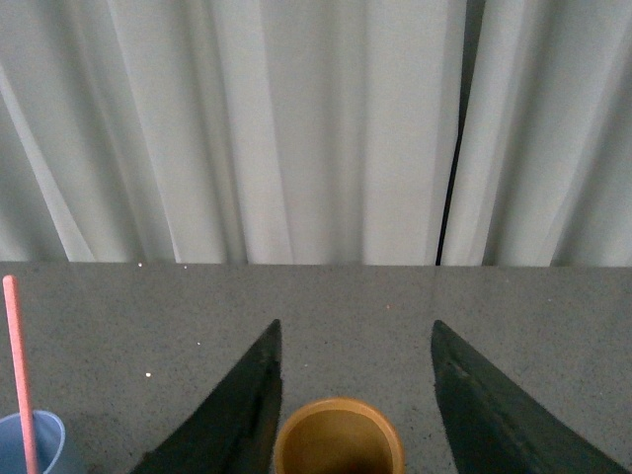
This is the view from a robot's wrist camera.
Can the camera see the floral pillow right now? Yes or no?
no
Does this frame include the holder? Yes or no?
yes
